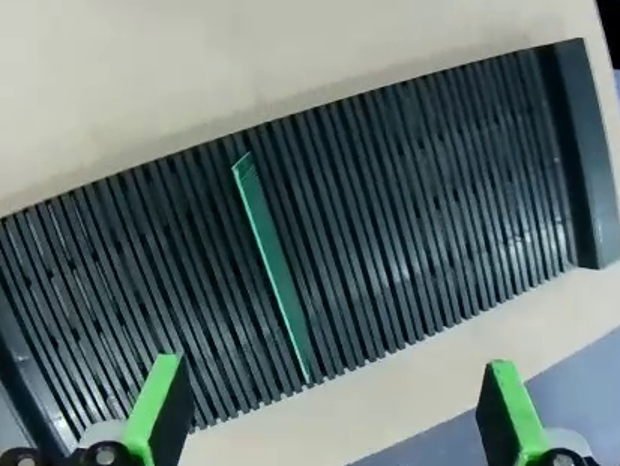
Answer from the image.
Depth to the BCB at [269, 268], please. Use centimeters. about 33.0 cm
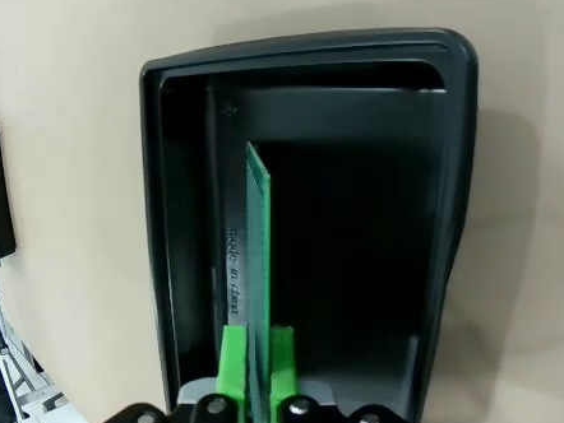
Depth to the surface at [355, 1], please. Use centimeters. about 14.4 cm
